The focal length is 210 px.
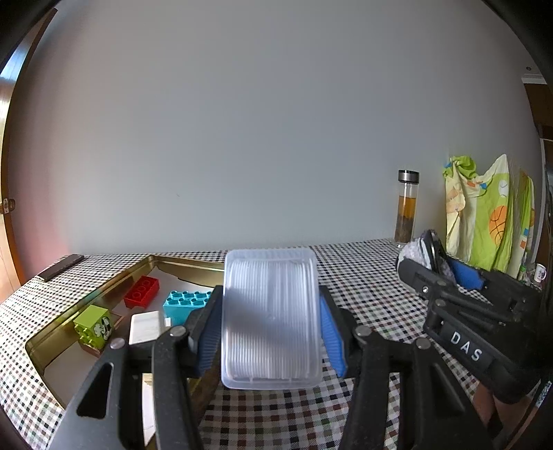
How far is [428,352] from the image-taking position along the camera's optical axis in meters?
0.055

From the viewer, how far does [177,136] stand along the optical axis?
42.5 cm

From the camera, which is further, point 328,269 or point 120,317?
point 328,269

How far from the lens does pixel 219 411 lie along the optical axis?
131mm

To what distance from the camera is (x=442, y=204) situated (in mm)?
574

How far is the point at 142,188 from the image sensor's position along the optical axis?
1.467 ft

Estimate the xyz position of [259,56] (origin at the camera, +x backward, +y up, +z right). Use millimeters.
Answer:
(-386, 446, -28)

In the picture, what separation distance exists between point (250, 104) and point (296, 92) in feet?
0.388

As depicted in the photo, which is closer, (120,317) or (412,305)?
(120,317)

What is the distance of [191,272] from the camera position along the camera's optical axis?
32.1 centimetres

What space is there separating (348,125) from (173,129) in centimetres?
43.6

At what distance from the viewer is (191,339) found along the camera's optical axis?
7.2 centimetres

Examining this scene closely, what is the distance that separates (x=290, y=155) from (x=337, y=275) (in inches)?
11.49

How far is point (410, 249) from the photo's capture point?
13.8cm

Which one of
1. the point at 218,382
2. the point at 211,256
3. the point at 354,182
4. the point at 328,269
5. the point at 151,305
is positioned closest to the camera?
the point at 218,382

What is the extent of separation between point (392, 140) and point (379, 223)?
0.252 metres

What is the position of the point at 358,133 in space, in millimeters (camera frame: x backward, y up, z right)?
(-476, 269, 231)
